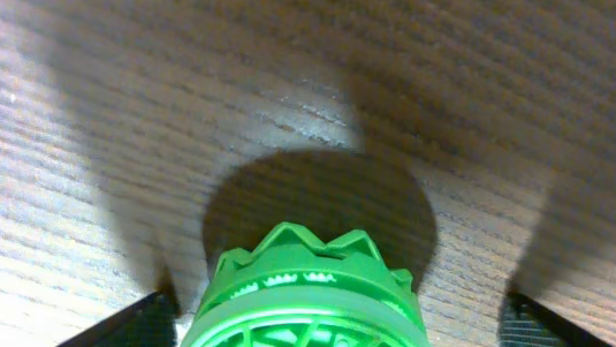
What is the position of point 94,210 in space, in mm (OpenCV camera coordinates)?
(-46, 8, 83)

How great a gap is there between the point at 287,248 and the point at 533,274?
0.201 ft

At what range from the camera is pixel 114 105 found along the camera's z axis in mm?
71

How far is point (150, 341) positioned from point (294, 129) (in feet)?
0.195

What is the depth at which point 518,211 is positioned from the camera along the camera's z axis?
0.077 metres

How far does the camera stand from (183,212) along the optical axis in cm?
8.2

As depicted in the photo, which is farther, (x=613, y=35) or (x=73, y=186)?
(x=73, y=186)

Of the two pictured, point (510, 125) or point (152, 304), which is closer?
point (510, 125)

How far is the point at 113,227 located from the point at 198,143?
3.1 centimetres

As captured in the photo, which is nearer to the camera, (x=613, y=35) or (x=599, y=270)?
(x=613, y=35)

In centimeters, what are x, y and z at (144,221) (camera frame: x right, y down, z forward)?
(-3.6, 1.1, 8.4)

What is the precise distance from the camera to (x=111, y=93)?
0.228ft

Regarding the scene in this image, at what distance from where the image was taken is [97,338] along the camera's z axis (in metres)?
0.071

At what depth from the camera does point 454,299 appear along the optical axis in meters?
0.092

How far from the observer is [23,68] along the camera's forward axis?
68 mm

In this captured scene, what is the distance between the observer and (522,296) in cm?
8.7

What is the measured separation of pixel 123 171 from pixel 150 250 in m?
0.021

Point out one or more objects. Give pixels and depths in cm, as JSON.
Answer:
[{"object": "green toy", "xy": [305, 330], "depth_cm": 6.3}]
